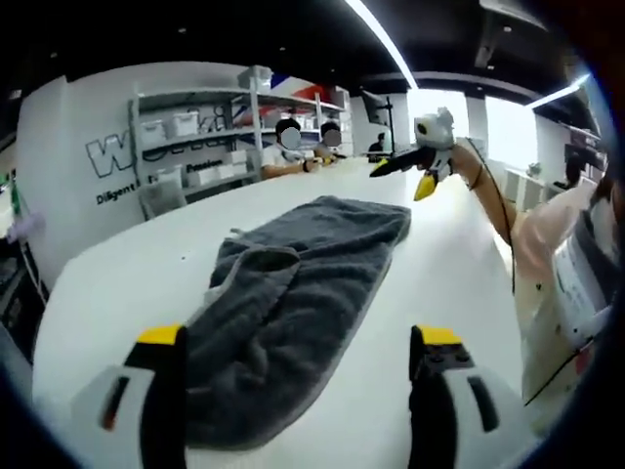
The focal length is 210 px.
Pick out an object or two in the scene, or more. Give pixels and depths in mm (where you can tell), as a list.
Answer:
- tabletop (127, 283)
- towel (303, 283): 273 mm

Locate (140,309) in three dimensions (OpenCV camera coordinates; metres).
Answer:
(-0.266, 0.120, 0.230)

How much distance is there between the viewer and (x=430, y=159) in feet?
1.060

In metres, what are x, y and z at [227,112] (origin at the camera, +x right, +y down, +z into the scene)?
(-1.209, -1.835, 2.542)

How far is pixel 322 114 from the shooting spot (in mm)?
4173

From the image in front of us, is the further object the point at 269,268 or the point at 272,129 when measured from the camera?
the point at 272,129

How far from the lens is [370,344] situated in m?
0.180

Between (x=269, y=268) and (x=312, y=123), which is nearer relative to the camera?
(x=269, y=268)

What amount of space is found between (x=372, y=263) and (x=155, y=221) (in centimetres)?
85.2

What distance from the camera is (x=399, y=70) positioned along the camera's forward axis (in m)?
3.389

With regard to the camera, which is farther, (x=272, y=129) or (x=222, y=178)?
(x=272, y=129)

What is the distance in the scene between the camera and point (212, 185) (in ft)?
6.760

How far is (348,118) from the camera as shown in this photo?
15.987 feet

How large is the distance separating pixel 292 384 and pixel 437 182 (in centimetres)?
32.6

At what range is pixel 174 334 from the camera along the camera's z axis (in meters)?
0.079

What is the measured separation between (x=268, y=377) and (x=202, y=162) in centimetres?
290.7

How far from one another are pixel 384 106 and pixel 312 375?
91.53 inches

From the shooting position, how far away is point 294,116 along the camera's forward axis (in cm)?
300.2
